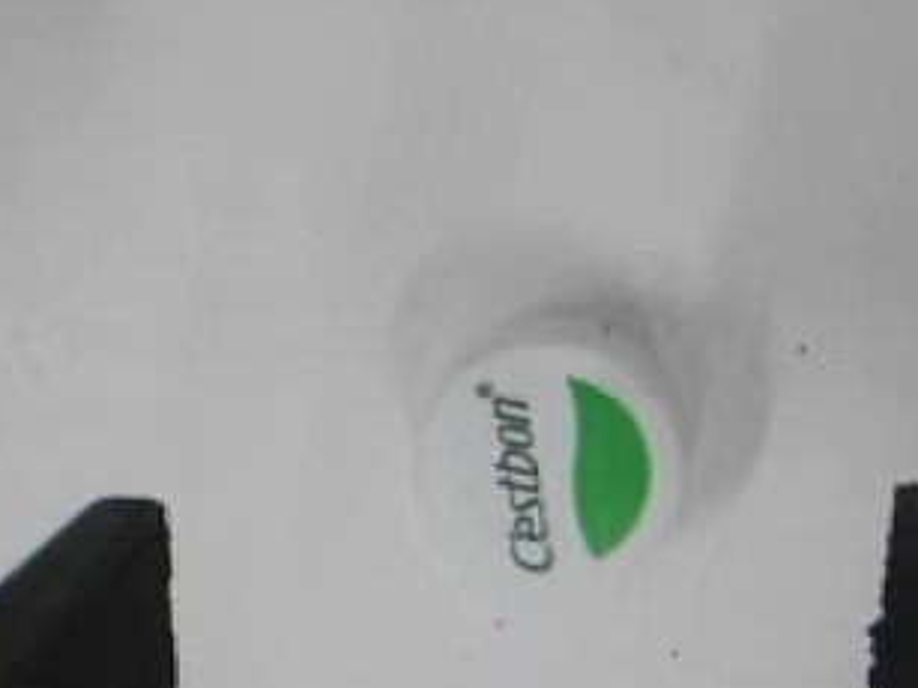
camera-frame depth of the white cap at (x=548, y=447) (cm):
17
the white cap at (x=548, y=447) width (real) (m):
0.03
